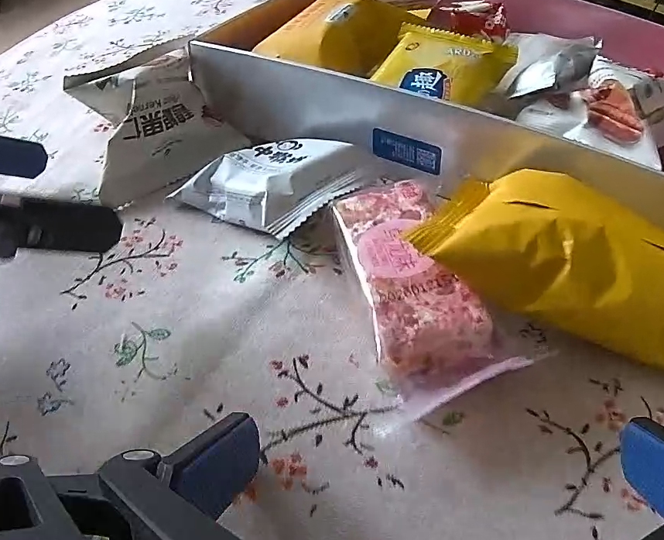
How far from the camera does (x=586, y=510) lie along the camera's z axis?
14.3 cm

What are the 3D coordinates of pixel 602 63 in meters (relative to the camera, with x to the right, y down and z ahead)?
(0.127, -0.103, 0.245)

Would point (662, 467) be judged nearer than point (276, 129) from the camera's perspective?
Yes

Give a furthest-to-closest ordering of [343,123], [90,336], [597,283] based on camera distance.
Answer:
[343,123] → [90,336] → [597,283]

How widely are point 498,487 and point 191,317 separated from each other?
0.12 m

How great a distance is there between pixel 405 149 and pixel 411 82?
4.2 centimetres

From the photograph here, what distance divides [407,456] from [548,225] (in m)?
0.08

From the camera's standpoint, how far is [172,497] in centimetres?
7.9

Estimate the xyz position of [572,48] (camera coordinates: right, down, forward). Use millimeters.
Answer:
(115, -112, 252)

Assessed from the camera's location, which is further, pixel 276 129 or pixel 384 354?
pixel 276 129

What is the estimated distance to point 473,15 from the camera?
320 mm

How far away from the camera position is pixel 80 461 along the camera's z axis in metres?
0.16

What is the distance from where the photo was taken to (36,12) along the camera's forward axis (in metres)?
1.55

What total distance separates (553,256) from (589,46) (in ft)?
0.53

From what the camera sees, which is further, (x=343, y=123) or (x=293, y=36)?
(x=293, y=36)

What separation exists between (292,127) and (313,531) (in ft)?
0.60

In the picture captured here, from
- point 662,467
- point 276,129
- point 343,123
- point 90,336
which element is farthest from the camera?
point 276,129

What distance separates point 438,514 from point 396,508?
0.038 feet

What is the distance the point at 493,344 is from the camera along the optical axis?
168 millimetres

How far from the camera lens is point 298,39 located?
0.28 meters

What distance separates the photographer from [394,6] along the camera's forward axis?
0.31 m

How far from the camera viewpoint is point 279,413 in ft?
0.56

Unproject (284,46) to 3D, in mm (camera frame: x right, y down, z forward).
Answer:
(-27, -112, 276)
